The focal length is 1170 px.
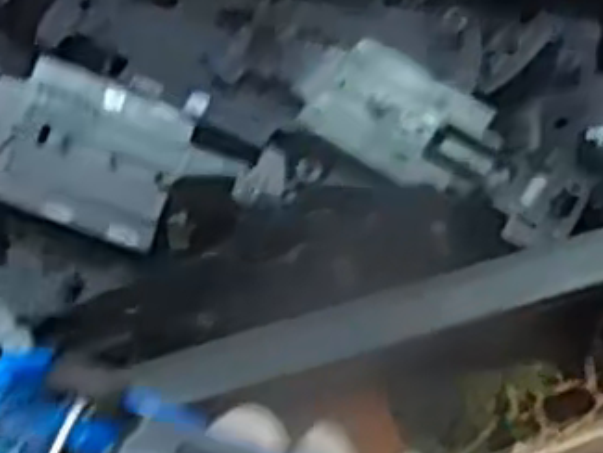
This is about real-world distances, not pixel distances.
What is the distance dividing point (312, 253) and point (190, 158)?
5.7 centimetres

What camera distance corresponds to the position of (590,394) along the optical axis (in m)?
0.414

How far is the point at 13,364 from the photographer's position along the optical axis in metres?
0.290

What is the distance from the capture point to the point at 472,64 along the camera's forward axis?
15.93 inches

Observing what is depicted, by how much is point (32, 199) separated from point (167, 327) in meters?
0.059

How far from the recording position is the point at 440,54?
40.4cm

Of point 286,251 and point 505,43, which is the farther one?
point 505,43

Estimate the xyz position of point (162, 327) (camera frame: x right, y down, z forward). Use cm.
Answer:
(-4.1, 3.0, 35.0)

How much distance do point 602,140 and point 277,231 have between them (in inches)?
5.50

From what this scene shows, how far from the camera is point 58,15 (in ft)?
1.297

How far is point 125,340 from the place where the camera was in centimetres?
35.0

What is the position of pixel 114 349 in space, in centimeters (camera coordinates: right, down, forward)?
(-5.5, 3.7, 34.9)

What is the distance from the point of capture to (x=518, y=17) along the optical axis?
0.421 meters

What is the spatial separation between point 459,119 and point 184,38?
0.096 m

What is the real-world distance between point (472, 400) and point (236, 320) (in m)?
0.110

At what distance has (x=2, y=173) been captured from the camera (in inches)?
14.33

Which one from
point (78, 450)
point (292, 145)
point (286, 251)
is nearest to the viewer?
point (78, 450)

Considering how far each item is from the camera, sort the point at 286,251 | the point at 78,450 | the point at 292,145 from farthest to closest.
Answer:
the point at 292,145 > the point at 286,251 > the point at 78,450

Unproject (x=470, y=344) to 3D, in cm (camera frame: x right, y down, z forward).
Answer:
(6.3, 4.4, 43.1)

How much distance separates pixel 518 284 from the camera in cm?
35.1

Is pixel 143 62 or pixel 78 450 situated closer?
pixel 78 450

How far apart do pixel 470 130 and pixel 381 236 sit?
0.061 meters

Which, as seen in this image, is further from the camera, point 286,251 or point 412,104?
point 412,104
